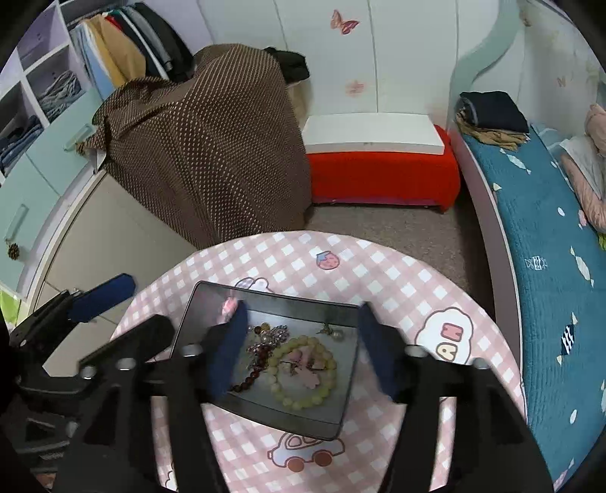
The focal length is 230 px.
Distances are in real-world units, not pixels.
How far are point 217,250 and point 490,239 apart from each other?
0.80m

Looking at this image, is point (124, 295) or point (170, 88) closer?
point (124, 295)

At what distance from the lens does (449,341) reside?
173 mm

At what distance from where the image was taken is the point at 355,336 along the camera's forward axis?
199 mm

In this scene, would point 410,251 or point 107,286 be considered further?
point 410,251

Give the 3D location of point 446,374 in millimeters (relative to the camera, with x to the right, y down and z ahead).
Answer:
(52, 46, 63)

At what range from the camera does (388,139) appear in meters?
0.85

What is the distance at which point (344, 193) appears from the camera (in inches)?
42.22

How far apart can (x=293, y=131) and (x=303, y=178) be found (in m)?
0.20

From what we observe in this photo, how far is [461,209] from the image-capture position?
3.343 feet

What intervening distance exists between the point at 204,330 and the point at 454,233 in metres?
1.14

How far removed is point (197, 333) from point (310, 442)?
142 mm

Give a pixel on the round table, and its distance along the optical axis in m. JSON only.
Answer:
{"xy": [379, 273], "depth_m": 0.228}

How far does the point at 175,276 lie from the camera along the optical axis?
289 mm

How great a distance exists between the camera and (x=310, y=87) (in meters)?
0.96

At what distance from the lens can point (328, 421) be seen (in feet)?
0.52

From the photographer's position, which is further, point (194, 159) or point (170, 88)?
point (170, 88)

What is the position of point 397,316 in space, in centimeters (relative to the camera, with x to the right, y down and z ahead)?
(8.9, 6.5, 20.1)
